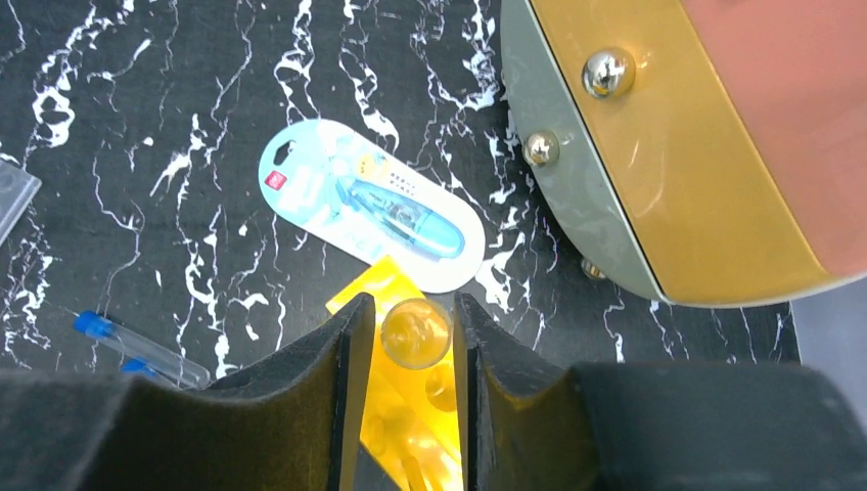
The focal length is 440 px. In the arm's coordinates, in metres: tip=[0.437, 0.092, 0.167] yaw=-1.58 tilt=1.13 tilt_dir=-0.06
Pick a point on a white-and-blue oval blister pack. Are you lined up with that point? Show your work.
White-and-blue oval blister pack: at (363, 199)
Going straight down, the gripper lands at: (395, 334)
Gap right in the picture ~ -0.024 m
Gap up in the picture ~ 0.090 m
Picture right, in the arm's axes = (cos(yaw), sin(yaw)) = (cos(-1.58), sin(-1.58)) = (-0.009, -1.000)
Picture up, in the arm's axes = (-sin(yaw), cos(yaw)) = (1.000, -0.009)
Move = gap right * picture right + gap up * picture up = -0.024 * (-0.009, -1.000) + 0.090 * (1.000, -0.009) = (0.090, 0.023) m
Target = tip + move = (0.437, 0.092) + (0.090, 0.023) = (0.527, 0.115) m
Distance to move = sqrt(0.090**2 + 0.023**2) = 0.093 m
Lined up (within 0.02 m)? 0.093 >= 0.02, so no
